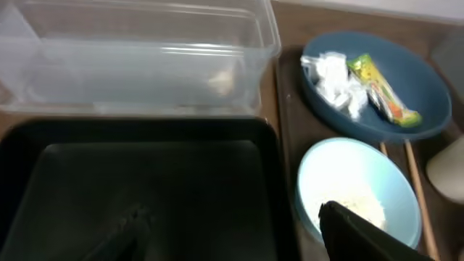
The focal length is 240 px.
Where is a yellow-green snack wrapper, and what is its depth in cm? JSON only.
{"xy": [404, 117], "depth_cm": 32.4}
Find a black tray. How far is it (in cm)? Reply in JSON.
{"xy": [193, 167], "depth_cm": 26.8}
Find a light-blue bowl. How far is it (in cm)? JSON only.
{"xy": [342, 159], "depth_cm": 26.8}
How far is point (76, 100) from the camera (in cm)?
29.0
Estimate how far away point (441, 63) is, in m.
0.43
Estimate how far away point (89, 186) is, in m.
0.24
